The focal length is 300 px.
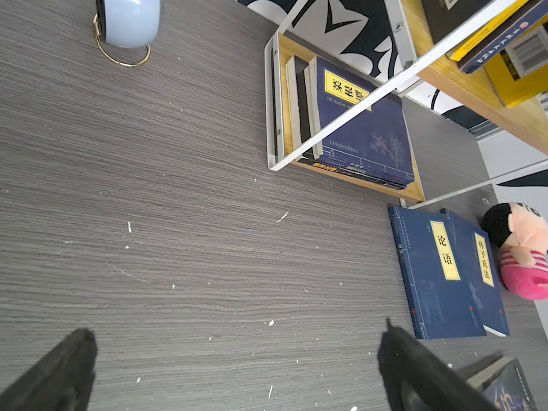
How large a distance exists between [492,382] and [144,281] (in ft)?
1.70

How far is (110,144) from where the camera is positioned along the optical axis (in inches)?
10.85

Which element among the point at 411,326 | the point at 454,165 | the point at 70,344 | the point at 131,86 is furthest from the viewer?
the point at 454,165

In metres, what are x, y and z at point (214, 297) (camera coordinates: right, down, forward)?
(-0.061, 0.085, 0.302)

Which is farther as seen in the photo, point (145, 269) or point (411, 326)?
point (411, 326)

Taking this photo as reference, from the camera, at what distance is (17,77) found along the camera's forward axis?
0.780 feet

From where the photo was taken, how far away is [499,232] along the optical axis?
0.68m

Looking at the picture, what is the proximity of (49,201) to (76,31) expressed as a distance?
0.18 meters

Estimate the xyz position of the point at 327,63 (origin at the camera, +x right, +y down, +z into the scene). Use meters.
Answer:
(0.070, -0.178, 0.396)

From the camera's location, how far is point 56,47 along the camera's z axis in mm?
266

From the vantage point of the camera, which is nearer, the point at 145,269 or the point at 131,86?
the point at 145,269

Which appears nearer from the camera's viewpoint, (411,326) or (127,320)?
(127,320)

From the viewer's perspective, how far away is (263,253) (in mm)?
354

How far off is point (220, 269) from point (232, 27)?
0.34 m

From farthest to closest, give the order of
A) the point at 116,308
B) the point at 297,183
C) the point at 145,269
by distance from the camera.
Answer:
the point at 297,183 > the point at 145,269 > the point at 116,308

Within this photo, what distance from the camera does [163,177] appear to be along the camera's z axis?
302 mm

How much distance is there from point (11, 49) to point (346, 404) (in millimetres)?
489

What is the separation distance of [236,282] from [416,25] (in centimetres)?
27.6

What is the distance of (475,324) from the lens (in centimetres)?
52.3

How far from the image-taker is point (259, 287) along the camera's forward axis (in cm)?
33.8

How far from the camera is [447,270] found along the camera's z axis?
0.54m

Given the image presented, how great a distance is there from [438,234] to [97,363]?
540mm

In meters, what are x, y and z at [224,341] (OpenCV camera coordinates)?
(-0.050, 0.122, 0.297)
